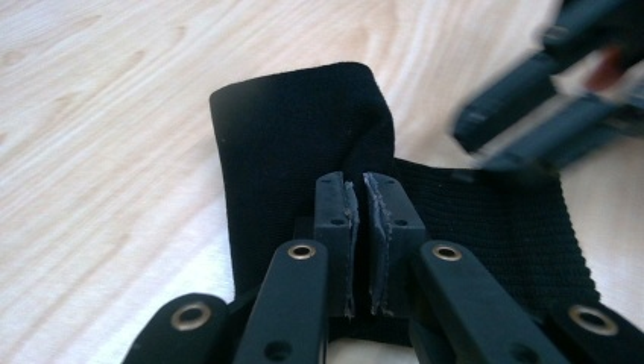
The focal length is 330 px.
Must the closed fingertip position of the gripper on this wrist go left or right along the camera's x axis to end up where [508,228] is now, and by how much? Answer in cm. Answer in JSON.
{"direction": "right", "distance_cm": 5.1}

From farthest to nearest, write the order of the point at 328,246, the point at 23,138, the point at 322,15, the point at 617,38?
1. the point at 322,15
2. the point at 23,138
3. the point at 617,38
4. the point at 328,246

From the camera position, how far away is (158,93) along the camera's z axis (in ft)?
0.58

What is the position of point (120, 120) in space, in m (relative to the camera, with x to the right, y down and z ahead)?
(-0.101, -0.031, 0.165)

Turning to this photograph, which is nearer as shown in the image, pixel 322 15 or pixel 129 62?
pixel 129 62

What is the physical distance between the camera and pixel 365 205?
0.309ft

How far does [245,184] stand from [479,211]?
0.08 metres

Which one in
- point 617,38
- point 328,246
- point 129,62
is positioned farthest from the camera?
point 129,62

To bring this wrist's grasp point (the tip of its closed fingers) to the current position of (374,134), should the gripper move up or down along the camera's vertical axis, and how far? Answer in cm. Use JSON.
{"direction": "up", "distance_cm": 2.1}

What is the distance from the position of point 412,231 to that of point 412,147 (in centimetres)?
9.0

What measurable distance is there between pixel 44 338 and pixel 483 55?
24.8cm

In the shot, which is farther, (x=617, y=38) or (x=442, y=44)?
(x=442, y=44)

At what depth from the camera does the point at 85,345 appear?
4.17 inches

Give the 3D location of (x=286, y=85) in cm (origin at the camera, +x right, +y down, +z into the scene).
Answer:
(-1.1, -3.1, 10.7)

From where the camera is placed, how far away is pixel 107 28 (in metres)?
0.21

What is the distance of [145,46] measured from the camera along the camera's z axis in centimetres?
20.1

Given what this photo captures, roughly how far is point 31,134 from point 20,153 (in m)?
0.01

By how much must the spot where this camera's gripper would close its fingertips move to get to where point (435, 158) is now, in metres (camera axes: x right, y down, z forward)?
(0.042, -0.017, 0.040)

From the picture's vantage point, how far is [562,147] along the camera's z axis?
0.11 metres

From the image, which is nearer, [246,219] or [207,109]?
[246,219]

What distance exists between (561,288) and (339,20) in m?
0.20

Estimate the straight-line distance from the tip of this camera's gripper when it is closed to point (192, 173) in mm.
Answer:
76

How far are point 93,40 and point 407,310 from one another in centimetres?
23.9

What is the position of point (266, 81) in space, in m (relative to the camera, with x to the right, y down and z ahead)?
(-0.018, -0.033, 0.109)

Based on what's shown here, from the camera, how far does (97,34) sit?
0.684 ft

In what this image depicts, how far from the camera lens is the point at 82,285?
117 millimetres

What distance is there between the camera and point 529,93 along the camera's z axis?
0.12 metres
